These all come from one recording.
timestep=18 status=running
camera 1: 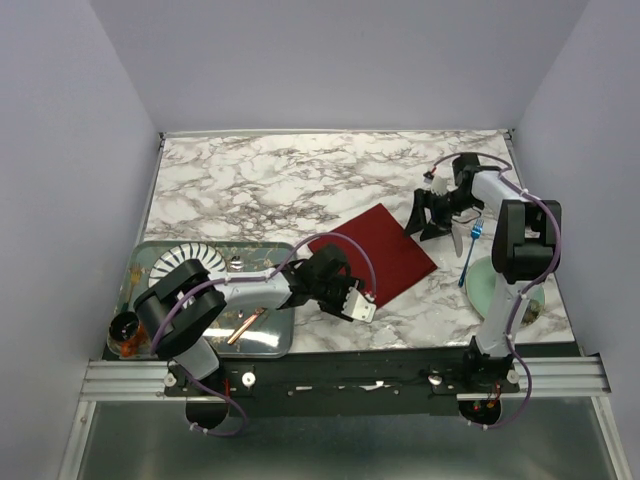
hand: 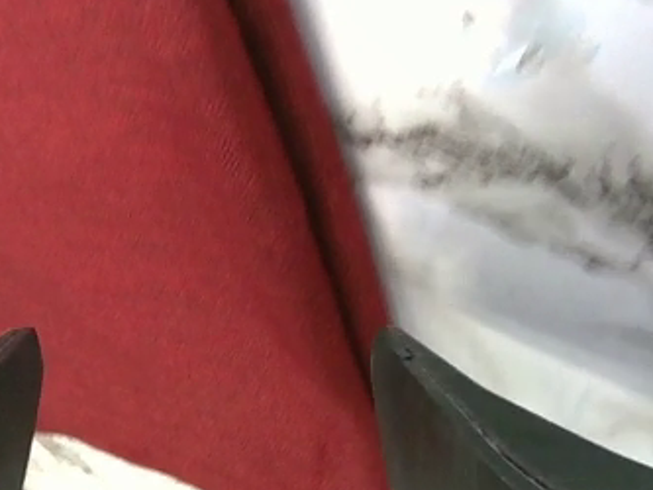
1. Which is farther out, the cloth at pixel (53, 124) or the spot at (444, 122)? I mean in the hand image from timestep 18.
The cloth at pixel (53, 124) lies farther out.
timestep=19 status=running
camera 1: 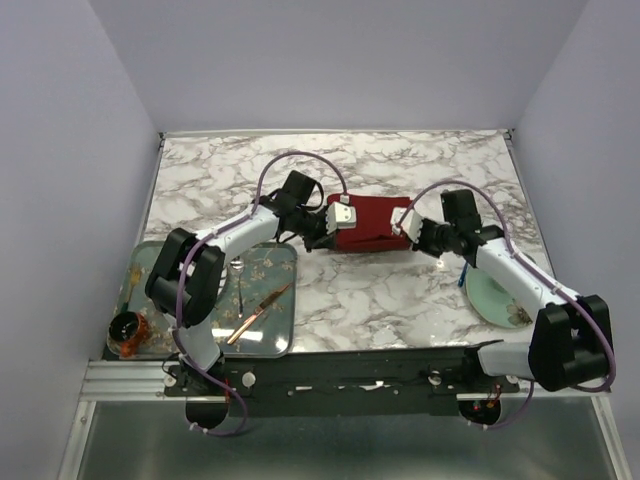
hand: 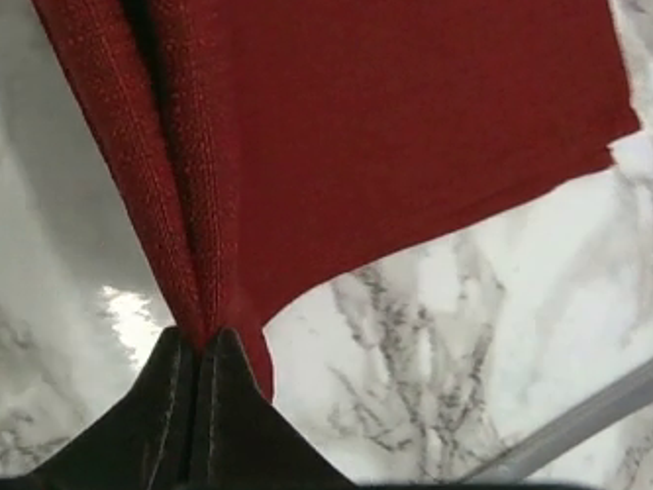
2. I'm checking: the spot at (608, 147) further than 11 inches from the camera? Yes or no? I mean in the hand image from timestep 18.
No.
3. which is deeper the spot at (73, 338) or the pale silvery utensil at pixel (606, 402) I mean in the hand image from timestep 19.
I think the pale silvery utensil at pixel (606, 402).
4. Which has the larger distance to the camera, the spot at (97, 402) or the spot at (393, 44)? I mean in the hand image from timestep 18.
That would be the spot at (97, 402).
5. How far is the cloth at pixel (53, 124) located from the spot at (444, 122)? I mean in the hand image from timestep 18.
Around 4 inches.
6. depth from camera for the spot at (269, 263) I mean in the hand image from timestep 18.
Its depth is about 7 inches.
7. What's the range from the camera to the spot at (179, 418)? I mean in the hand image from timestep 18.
The camera is 10 inches from the spot at (179, 418).
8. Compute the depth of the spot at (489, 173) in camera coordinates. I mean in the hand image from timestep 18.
Roughly 6 inches from the viewpoint.
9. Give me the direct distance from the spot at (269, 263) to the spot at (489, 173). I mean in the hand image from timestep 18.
~2 inches
